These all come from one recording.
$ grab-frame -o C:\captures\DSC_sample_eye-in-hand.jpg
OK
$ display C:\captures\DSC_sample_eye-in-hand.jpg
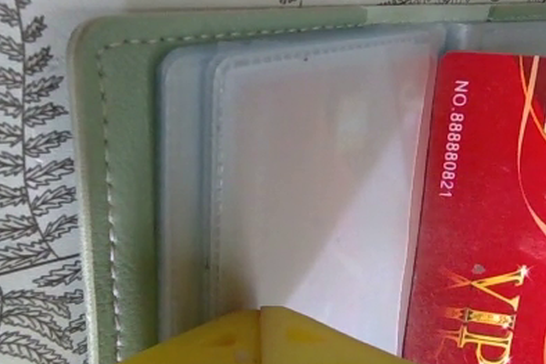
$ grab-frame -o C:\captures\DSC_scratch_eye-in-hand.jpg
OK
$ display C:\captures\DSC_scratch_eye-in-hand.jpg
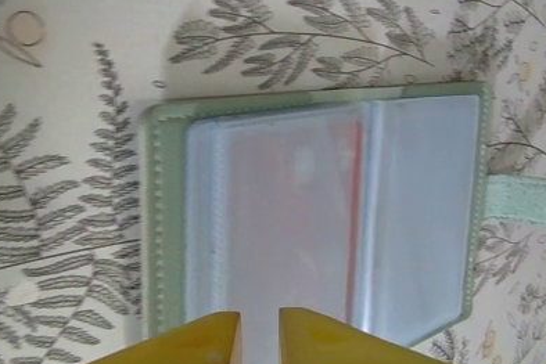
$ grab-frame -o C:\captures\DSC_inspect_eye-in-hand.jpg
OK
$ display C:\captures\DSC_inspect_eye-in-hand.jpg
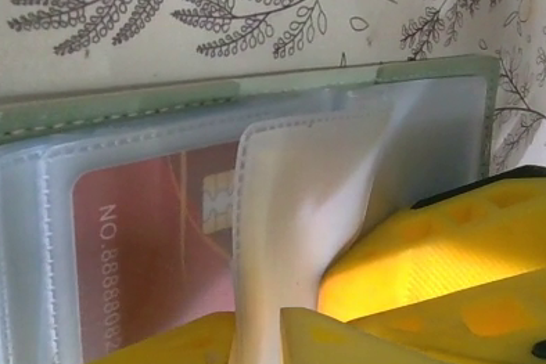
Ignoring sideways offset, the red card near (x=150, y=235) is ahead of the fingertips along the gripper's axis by 9 mm.
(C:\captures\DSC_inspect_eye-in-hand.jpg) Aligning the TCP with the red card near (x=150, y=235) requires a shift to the left.
